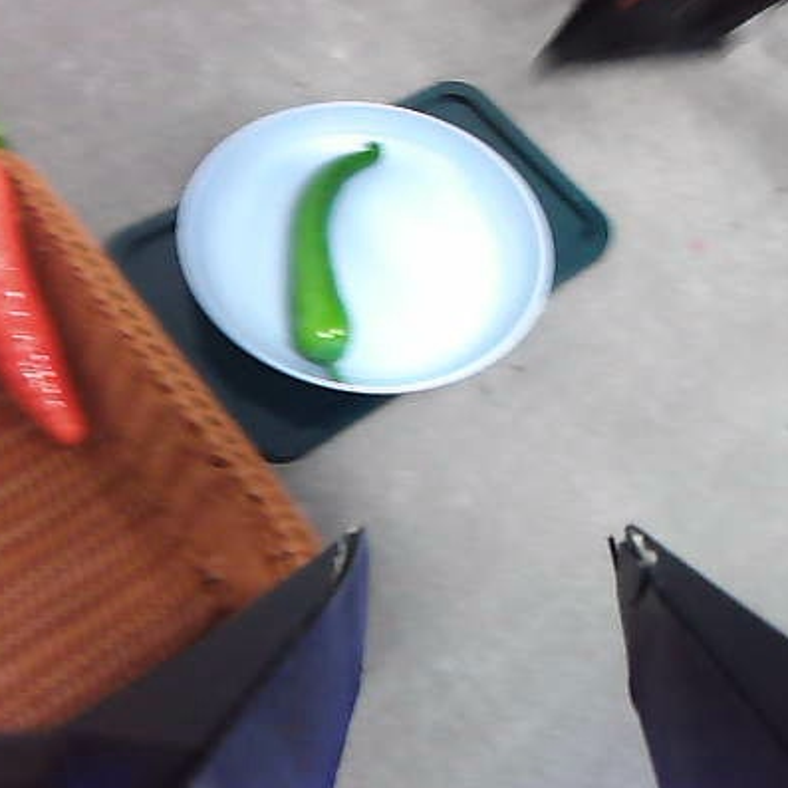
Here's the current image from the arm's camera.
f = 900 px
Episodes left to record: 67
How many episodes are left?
67 episodes
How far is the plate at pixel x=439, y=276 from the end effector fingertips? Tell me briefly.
Roughly 395 millimeters.
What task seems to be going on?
Moving peppers between basket and plate
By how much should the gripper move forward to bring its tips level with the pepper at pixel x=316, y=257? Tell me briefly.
360 millimeters or so.
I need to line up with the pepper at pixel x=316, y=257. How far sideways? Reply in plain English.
96 millimeters left to line up with the pepper at pixel x=316, y=257.
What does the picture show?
A gripper is above a grey surface with a green pepper on a pale plate over a dark green mat or tray, beside an orange-brown woven basket holding a red pepper.
